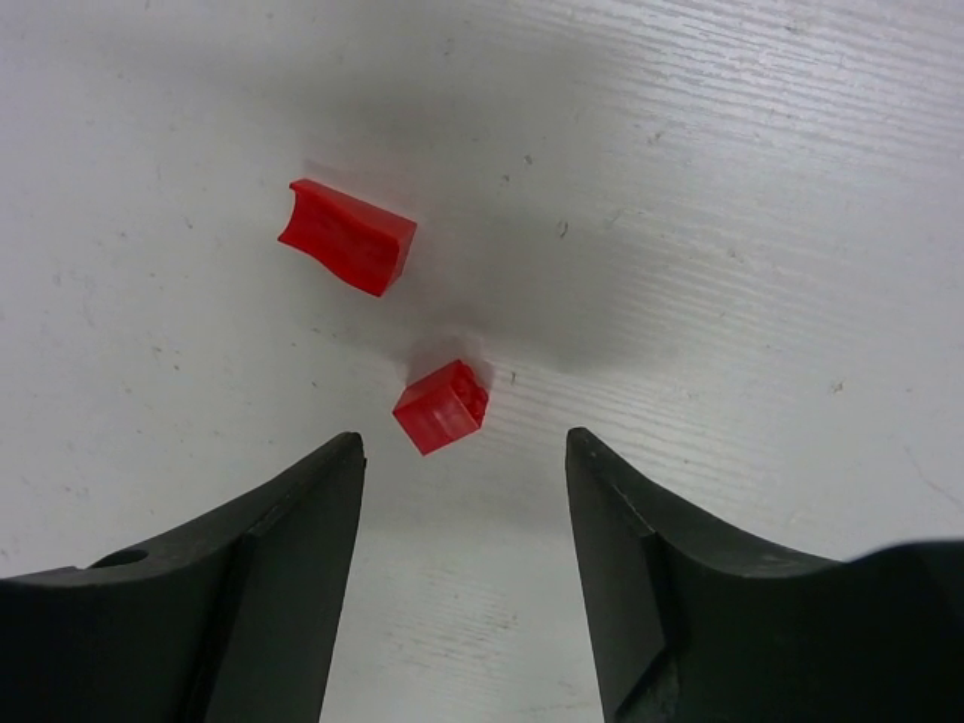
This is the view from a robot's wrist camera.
- forward distance from the fingertips along the approach axis to the small red plastic brick at x=363, y=241: 3.5 centimeters
- lateral correction for the small red plastic brick at x=363, y=241: left: 2.4 centimeters
